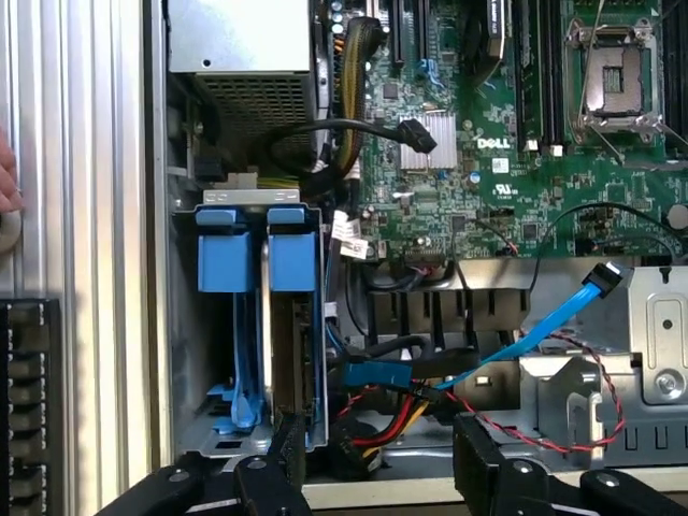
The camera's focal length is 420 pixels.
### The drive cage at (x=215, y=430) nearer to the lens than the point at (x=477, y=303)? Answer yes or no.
Yes.

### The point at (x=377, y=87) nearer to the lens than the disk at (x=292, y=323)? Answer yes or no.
No.

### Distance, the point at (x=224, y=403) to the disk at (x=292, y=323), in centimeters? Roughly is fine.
7 cm.

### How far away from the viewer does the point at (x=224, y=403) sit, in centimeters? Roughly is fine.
23 cm.

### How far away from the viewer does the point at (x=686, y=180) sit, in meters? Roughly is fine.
0.35 m.

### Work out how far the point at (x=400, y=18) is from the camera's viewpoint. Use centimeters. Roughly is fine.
33 cm.

